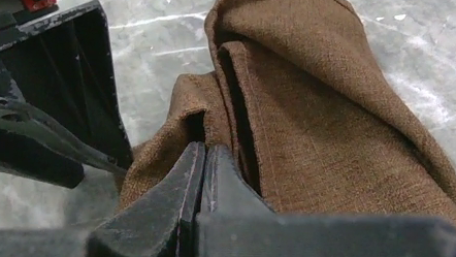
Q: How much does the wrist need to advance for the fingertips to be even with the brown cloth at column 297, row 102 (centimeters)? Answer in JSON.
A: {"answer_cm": 4.4}
